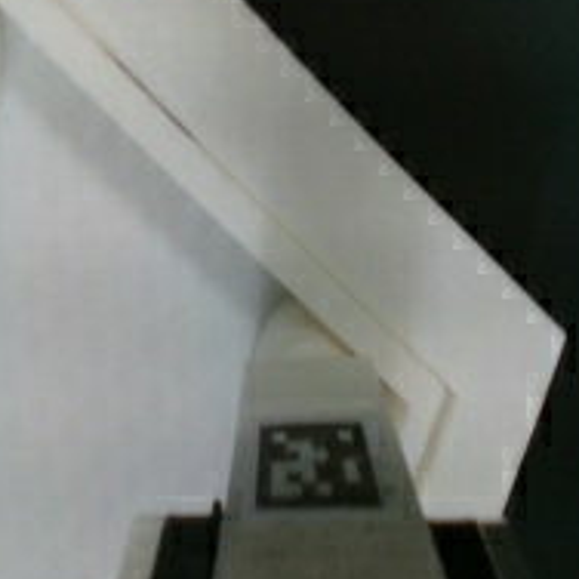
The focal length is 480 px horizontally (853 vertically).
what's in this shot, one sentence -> A gripper finger with a square black-and-white marker is up against the raised edge of a white, angular piece, with a dark area at the right.
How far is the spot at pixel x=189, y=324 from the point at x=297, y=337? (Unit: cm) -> 3.5 centimeters.
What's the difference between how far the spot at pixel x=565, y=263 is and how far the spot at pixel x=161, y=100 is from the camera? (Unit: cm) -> 3.6 centimeters.
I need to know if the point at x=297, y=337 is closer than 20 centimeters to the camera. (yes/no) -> Yes.
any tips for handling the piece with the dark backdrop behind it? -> Approach the edge slowly and grip gently so the fingers don't scrape or knock the surface.
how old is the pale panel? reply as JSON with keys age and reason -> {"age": null, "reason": "can't tell age from a photo"}
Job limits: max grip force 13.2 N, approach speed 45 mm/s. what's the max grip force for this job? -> 13.2 N
